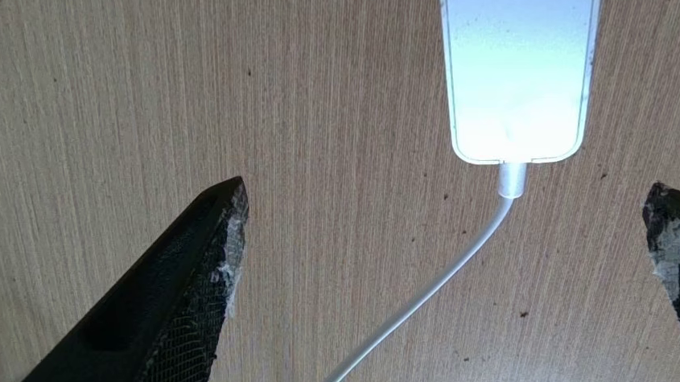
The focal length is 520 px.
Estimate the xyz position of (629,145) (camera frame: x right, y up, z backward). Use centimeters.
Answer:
(8.4, 1.3, -14.4)

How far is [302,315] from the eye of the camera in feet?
0.644

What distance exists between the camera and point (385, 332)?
18.8 cm

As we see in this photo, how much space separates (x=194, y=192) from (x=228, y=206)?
0.091 meters

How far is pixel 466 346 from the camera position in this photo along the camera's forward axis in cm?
18.4

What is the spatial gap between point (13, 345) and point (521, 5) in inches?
10.14

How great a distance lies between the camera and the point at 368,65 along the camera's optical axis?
0.511 feet

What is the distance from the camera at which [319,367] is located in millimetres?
204

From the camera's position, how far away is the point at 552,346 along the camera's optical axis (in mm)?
175

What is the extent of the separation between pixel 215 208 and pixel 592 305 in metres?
0.131

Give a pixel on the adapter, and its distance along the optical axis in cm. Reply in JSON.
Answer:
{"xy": [519, 44], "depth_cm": 9.6}

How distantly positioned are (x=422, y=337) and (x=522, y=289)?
0.041 metres

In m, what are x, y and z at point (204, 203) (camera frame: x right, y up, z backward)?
(-0.025, -0.003, -0.102)

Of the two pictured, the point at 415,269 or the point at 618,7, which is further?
the point at 415,269

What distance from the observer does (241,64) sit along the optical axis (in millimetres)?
166

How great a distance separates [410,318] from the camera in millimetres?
185

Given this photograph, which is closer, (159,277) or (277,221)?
(159,277)
